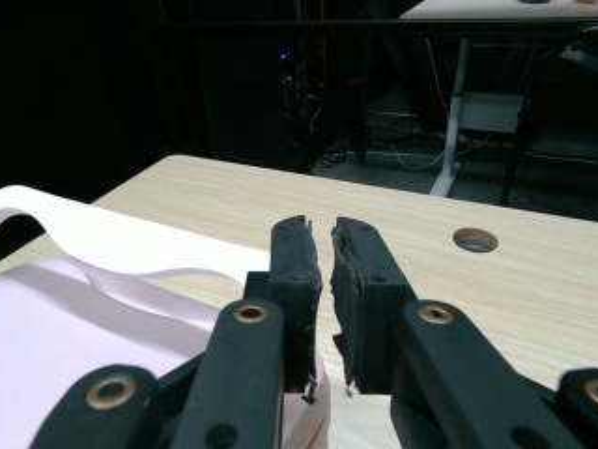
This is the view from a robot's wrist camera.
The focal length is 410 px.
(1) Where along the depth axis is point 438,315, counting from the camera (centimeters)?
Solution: 7.1cm.
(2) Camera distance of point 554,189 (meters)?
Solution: 1.710m.
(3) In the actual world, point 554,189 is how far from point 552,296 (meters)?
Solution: 1.549m.
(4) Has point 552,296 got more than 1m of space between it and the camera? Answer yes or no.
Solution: No.
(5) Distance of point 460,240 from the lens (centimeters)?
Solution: 49.7cm.
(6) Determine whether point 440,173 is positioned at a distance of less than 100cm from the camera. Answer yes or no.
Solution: No.
